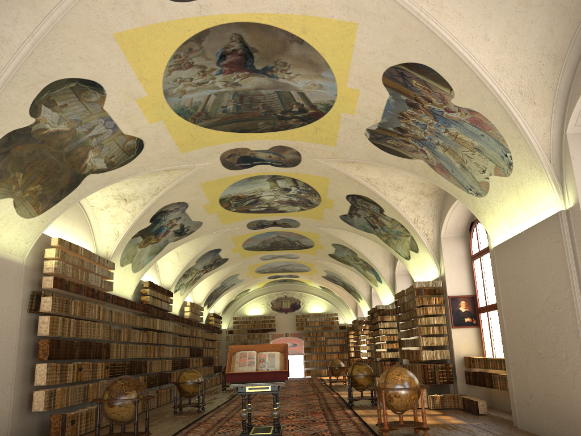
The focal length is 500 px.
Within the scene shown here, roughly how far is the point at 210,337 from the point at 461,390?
69.9 feet

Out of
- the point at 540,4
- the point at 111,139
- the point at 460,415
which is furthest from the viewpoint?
the point at 460,415

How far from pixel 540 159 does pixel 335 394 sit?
15.1 meters

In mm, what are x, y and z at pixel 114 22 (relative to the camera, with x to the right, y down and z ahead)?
(-2950, -3432, 8423)

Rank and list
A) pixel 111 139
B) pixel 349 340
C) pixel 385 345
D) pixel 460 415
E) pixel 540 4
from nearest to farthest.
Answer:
pixel 540 4 < pixel 111 139 < pixel 460 415 < pixel 385 345 < pixel 349 340

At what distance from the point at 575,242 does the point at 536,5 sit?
3.86 m

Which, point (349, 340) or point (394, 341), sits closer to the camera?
point (394, 341)

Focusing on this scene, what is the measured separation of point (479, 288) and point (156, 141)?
1042 centimetres

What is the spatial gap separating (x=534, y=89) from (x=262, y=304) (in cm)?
3457

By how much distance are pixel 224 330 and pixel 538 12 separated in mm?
36367

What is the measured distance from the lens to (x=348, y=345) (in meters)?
40.0

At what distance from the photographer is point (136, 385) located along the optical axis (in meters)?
10.6

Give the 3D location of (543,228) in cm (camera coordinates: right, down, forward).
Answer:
(473, 1, 939)

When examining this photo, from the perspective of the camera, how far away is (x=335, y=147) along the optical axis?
543 inches

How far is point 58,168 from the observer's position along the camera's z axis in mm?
11288

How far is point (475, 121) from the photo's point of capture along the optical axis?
963cm

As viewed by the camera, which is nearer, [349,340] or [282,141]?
[282,141]

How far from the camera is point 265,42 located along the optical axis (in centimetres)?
952

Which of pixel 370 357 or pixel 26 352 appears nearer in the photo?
pixel 26 352

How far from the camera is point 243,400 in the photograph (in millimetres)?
10262

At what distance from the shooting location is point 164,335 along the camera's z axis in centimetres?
2206

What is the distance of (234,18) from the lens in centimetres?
884

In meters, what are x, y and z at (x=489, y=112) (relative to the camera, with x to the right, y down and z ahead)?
(3.61, -2.10, 9.12)
